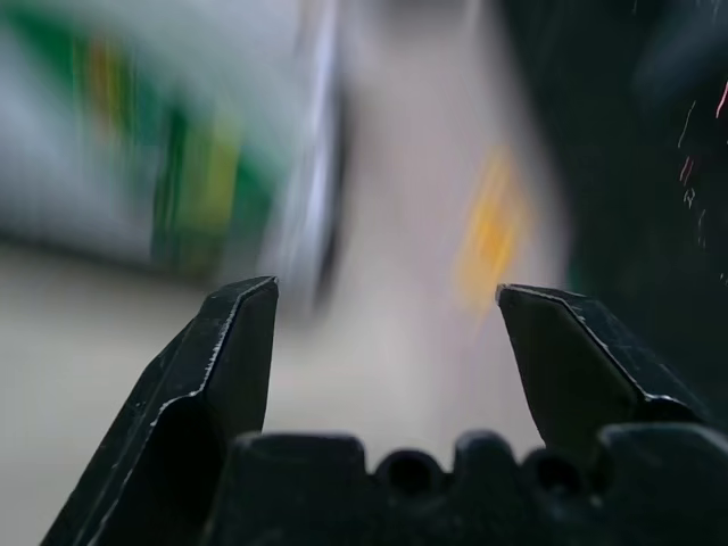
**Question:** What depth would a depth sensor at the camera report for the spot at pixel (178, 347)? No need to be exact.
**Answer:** It's about 0.07 metres away.

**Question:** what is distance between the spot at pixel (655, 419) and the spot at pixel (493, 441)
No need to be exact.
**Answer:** approx 0.02 metres

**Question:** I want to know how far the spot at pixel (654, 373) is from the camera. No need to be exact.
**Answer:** That's 0.06 metres.

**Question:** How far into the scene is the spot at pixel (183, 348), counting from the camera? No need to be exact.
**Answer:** Somewhere near 0.07 metres.

